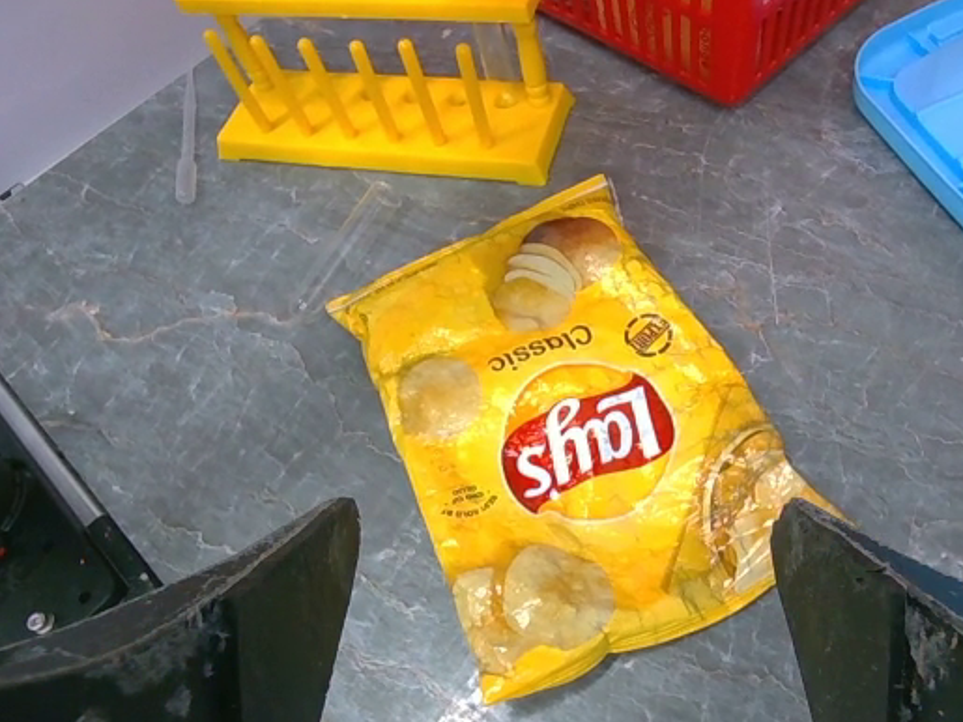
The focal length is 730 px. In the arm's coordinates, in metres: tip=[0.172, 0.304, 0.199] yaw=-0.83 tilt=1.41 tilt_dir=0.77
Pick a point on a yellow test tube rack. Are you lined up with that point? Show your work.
Yellow test tube rack: at (470, 128)
Going straight down, the gripper lands at: (633, 688)
Error right in the picture ~ -0.085 m
Error up in the picture ~ 0.338 m
Picture right, in the arm's axes = (cos(yaw), sin(yaw)) = (cos(-0.83), sin(-0.83)) = (0.675, -0.738)
Picture up, in the arm's axes = (-sin(yaw), cos(yaw)) = (0.738, 0.675)
Move = error right * picture right + error up * picture up = -0.085 * (0.675, -0.738) + 0.338 * (0.738, 0.675) = (0.192, 0.291) m
New position = tip + move = (0.172, 0.304) + (0.192, 0.291) = (0.364, 0.595) m
Distance to move = sqrt(0.192**2 + 0.291**2) = 0.349 m
Lined up (within 0.02 m)? 0.349 >= 0.02, so no
